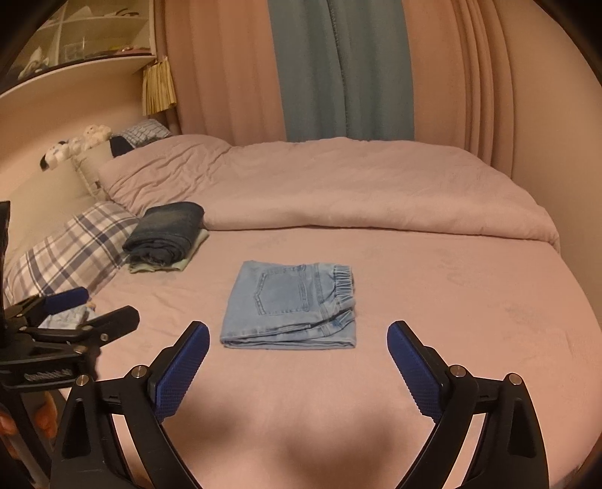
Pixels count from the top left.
(1) Is the surface at 383,164 in front of the surface at 184,256, as seen from the camera?
Solution: No.
(2) At what distance from the camera does the surface at 357,336 appear? Give it in centimeters.
Solution: ~34.1cm.
(3) From the camera, how far is the surface at 438,286? Give it in centimeters.
Solution: ~39.3cm.
(4) What distance separates the surface at 332,205 from the camera? Give it in centimeters.
Solution: ~56.7cm.
(5) How far from the surface at 357,336 is the surface at 209,360? Give it in centimeters.
Solution: ~24.4cm.
(6) Could you estimate how far the surface at 377,158 is from the camera? Give it in centimeters.
Solution: ~84.4cm.
(7) Please report the distance between the lens and the surface at 209,360. Give it in centimeters.
Solution: ~33.2cm.
